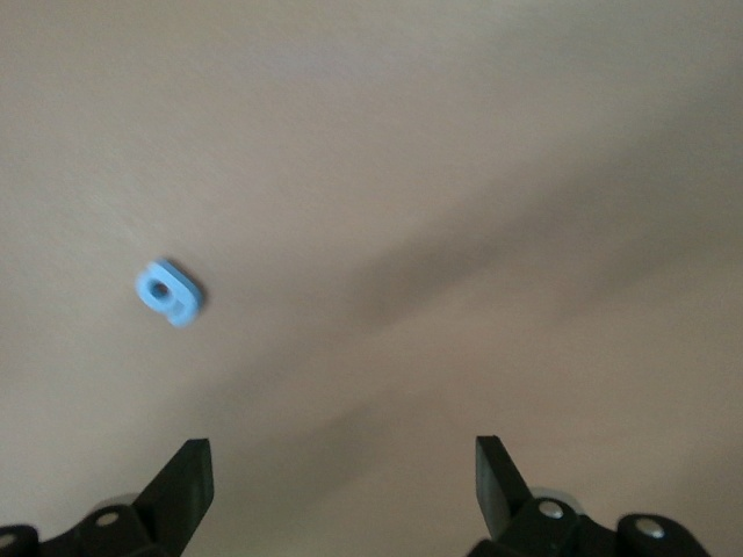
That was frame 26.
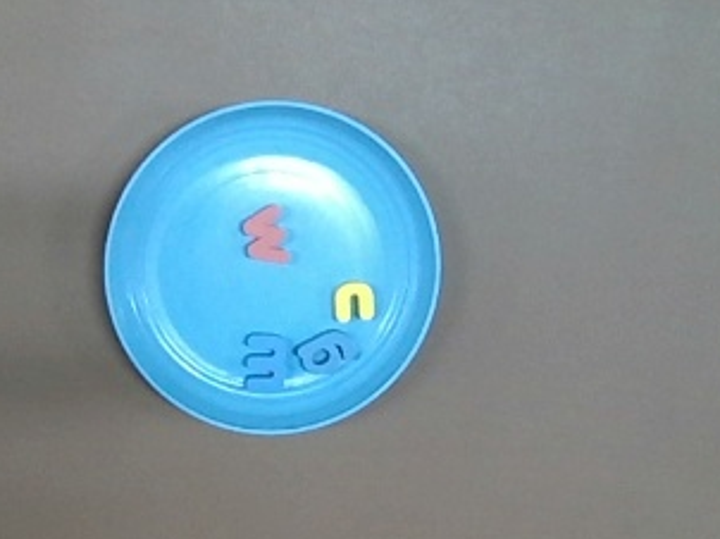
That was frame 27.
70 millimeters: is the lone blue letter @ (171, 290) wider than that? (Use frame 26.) No.
